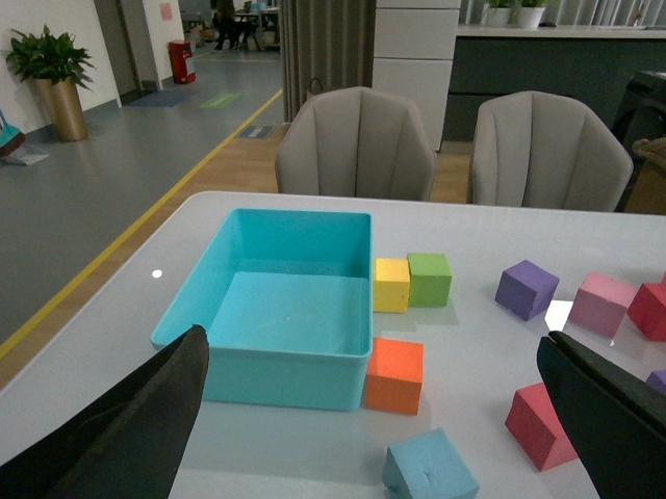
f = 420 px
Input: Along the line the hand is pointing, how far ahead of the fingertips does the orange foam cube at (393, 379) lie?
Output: Approx. 9.6 inches.
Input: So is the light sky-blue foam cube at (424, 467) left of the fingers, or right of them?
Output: Should be right.
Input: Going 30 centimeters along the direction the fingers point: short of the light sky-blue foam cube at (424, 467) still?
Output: no
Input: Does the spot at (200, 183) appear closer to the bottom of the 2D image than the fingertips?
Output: No.
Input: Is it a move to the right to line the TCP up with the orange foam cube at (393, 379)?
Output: yes
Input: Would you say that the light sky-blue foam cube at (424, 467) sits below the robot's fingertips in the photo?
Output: Yes.
